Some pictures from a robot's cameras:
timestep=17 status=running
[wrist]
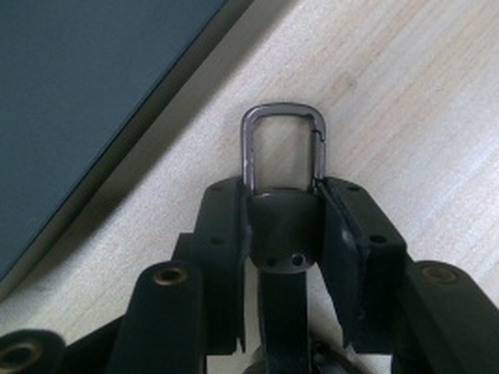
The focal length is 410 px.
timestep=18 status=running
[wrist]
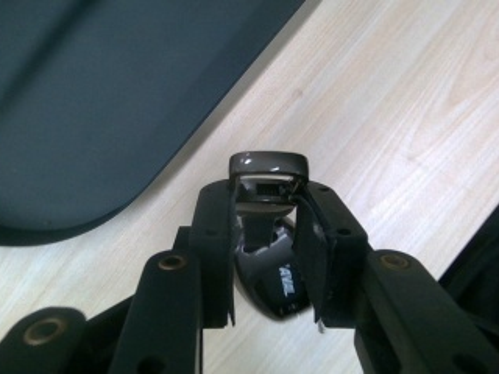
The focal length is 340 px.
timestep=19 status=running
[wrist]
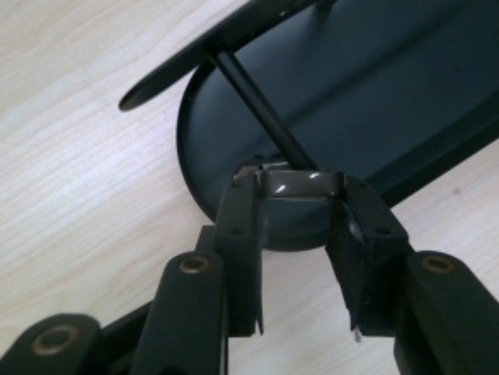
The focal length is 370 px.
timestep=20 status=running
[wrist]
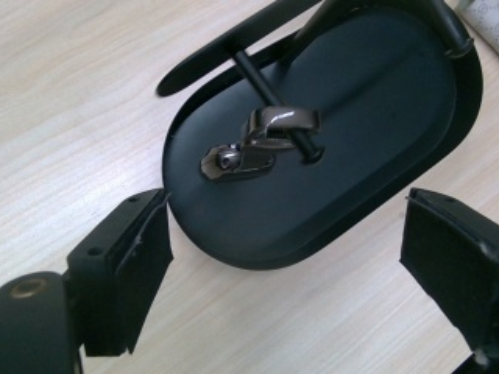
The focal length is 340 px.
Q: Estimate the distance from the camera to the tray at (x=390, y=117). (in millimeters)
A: 305 millimeters.
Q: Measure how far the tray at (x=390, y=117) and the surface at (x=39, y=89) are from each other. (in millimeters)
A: 289 millimeters.
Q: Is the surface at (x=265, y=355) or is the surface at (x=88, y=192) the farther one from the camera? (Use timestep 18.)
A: The surface at (x=265, y=355).
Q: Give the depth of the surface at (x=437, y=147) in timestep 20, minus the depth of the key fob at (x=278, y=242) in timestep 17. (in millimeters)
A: 218 millimeters.
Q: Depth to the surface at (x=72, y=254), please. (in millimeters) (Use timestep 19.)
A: 271 millimeters.
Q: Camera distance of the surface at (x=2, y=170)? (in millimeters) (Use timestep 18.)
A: 171 millimeters.
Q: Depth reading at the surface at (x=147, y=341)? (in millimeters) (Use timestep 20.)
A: 261 millimeters.
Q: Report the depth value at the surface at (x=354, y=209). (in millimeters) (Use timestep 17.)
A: 79 millimeters.
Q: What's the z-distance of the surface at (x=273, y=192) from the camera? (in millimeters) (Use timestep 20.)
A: 283 millimeters.
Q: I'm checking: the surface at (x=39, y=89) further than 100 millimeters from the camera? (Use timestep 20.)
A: Yes.
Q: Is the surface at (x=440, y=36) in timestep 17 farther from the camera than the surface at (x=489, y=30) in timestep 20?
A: No.
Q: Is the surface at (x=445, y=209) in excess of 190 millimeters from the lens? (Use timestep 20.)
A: No.
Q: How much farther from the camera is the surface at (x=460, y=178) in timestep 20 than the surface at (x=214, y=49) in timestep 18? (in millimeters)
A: 134 millimeters.
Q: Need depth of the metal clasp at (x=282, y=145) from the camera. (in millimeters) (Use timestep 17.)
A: 105 millimeters.
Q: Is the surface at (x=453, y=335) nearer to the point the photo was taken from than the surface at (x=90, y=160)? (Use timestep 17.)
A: Yes.
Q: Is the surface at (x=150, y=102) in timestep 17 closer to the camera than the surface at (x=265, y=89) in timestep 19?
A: Yes.
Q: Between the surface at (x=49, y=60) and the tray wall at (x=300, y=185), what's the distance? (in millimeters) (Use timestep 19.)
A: 222 millimeters.
